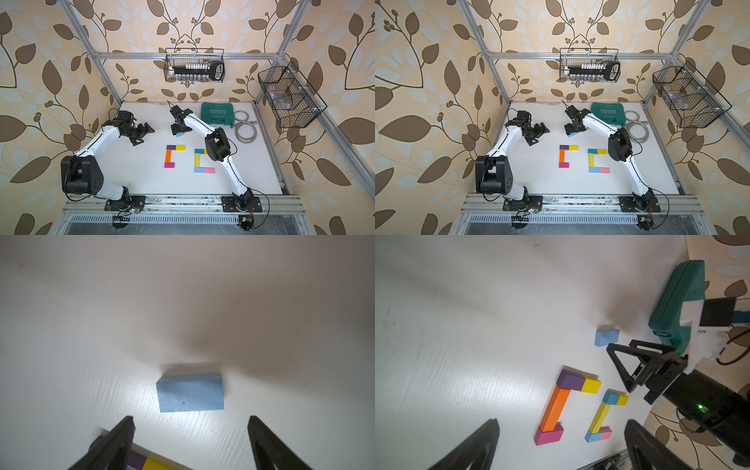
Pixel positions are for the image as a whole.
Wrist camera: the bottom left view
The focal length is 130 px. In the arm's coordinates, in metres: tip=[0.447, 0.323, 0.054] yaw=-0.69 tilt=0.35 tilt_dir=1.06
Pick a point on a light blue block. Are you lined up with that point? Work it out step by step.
Light blue block: at (190, 393)
Going straight down, the gripper lands at: (191, 406)
Gap right in the picture ≈ 0.000 m
Gap up in the picture ≈ 0.010 m
Picture right, in the arm's axes = (cos(yaw), sin(yaw)) = (cos(-0.69), sin(-0.69)) = (0.771, -0.637)
Picture up, in the arm's axes = (-sin(yaw), cos(yaw)) = (0.637, 0.771)
Move = gap right · picture right + gap up · picture up = 0.000 · (0.771, -0.637) + 0.010 · (0.637, 0.771) = (0.006, 0.008) m
New position = tip + move = (0.447, 0.323) + (0.006, 0.008) = (0.453, 0.331) m
Distance to move = √(0.006² + 0.008²) = 0.010 m
Lined up (within 0.02 m)? 0.010 < 0.02, so yes
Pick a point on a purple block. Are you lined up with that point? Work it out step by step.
Purple block: at (139, 461)
Going straight down, the gripper lands at: (191, 406)
Gap right in the picture ≈ -0.058 m
Gap up in the picture ≈ -0.069 m
Picture right, in the arm's axes = (cos(yaw), sin(yaw)) = (cos(-0.69), sin(-0.69)) = (0.771, -0.637)
Picture up, in the arm's axes = (-sin(yaw), cos(yaw)) = (0.637, 0.771)
Move = gap right · picture right + gap up · picture up = -0.058 · (0.771, -0.637) + (-0.069) · (0.637, 0.771) = (-0.089, -0.016) m
New position = tip + move = (0.447, 0.323) + (-0.089, -0.016) = (0.358, 0.307) m
Distance to move = √((-0.089)² + (-0.016)²) = 0.090 m
Lined up (within 0.02 m)? 0.090 ≥ 0.02, so no
